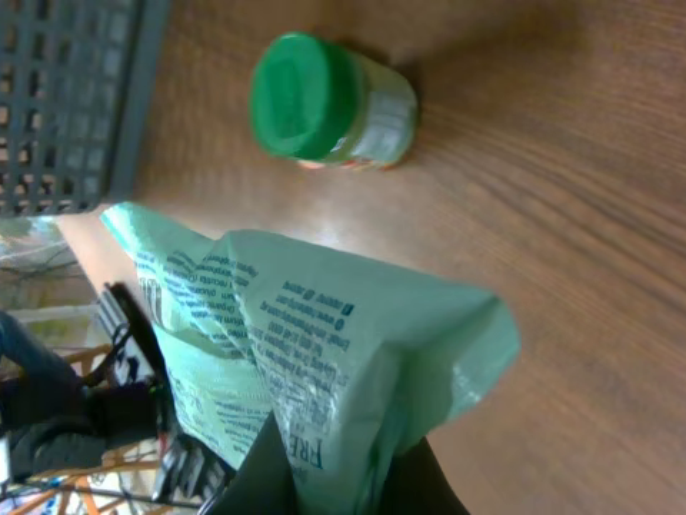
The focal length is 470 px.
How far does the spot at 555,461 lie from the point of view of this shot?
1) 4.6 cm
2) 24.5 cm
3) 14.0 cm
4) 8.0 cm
2
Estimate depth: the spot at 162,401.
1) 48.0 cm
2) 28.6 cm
1
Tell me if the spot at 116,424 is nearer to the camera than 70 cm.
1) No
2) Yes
2
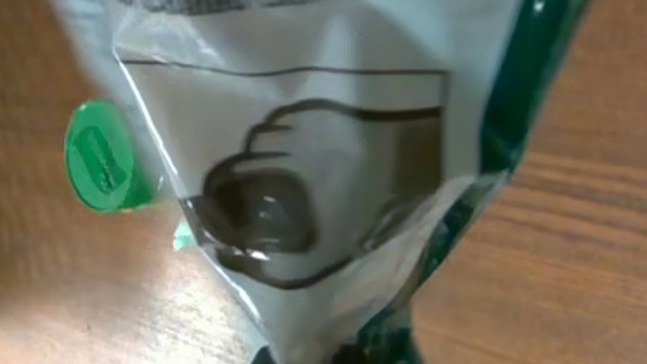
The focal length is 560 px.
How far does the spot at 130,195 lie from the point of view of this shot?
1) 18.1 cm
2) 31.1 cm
2
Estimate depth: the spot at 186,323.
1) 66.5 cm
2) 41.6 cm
2
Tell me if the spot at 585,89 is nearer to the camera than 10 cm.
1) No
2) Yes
1
